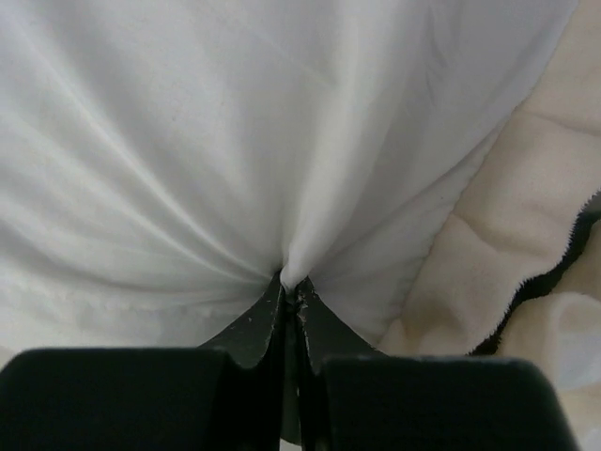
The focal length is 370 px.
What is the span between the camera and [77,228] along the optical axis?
14.8cm

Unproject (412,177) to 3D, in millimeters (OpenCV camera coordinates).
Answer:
(44, -20, 143)

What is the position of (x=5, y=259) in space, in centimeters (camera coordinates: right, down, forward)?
(-12.1, 1.3, 15.0)

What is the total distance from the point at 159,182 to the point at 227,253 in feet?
0.127

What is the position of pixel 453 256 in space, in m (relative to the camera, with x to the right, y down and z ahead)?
(0.060, 0.011, 0.145)

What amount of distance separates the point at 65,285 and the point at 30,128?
64 millimetres

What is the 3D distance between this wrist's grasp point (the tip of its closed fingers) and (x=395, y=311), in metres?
0.049

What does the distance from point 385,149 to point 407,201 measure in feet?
0.076

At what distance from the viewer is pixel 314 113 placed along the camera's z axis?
0.455 ft

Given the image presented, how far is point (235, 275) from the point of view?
0.155 m

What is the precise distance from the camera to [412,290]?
15.5 centimetres

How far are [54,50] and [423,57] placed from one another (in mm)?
135

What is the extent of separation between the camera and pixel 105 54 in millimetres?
133

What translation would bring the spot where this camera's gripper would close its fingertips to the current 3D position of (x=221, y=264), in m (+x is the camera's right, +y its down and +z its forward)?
(-0.029, -0.005, 0.004)

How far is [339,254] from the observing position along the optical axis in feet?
0.491

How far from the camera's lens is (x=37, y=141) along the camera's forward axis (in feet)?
0.463

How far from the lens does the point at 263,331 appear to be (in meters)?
0.088

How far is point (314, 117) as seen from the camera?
139 millimetres

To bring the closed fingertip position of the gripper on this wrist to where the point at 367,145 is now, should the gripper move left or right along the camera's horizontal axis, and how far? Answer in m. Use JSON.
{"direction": "right", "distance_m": 0.028}

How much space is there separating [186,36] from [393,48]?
0.074 meters

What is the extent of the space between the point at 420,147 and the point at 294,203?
5.3 centimetres
